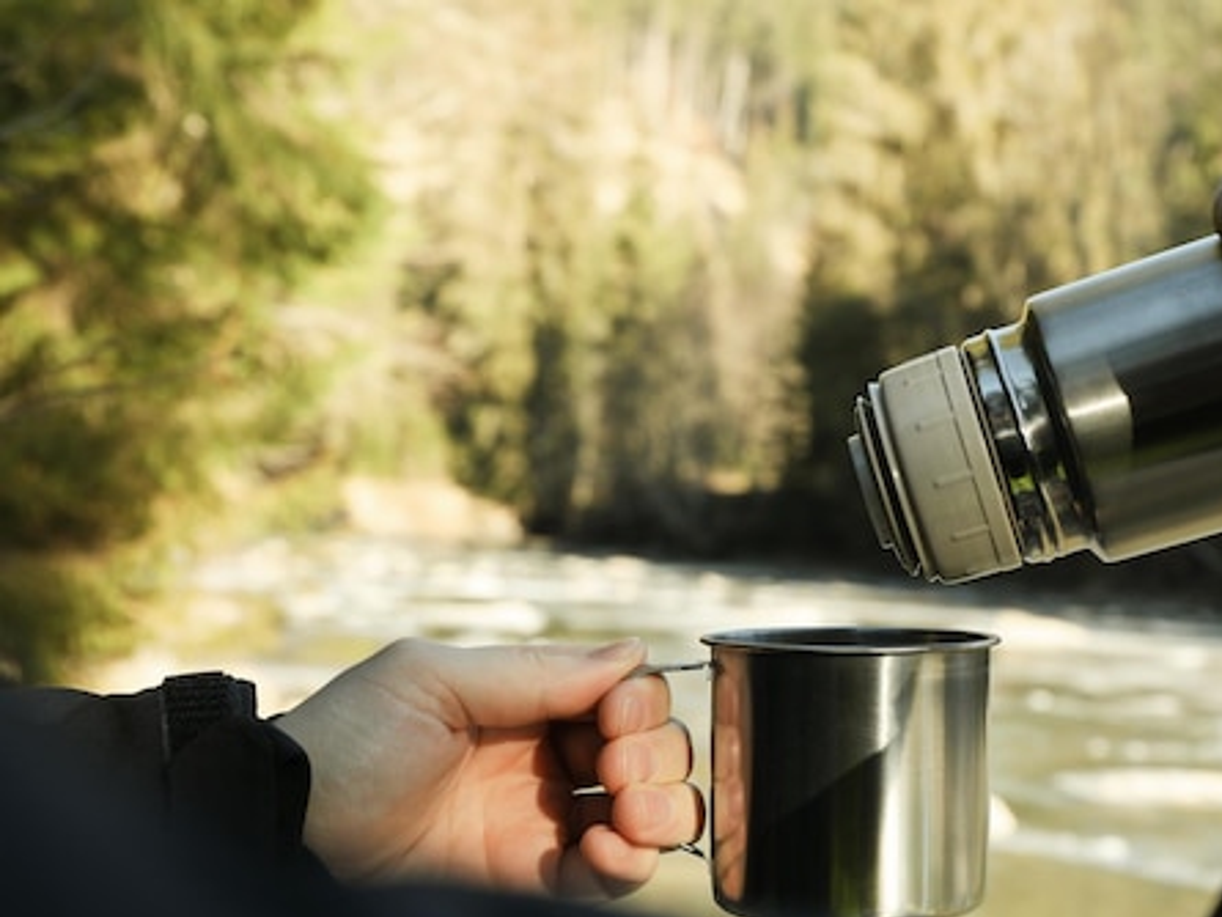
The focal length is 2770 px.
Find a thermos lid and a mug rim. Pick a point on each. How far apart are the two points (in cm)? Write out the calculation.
Thermos lid: pixel (935, 470), depth ≈ 74.5 cm
Mug rim: pixel (849, 641), depth ≈ 80.0 cm
Gap across the image ≈ 5.2 cm
Depth gap = 80.0 − 74.5 = 5.5 cm
Total distance = √(gap across the image² + depth gap²) = √(5.2² + 5.5²) = 7.6 cm
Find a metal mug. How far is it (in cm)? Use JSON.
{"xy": [849, 775], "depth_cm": 75.3}
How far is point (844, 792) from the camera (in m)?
0.754
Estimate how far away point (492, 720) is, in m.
0.879
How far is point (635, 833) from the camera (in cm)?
84.9
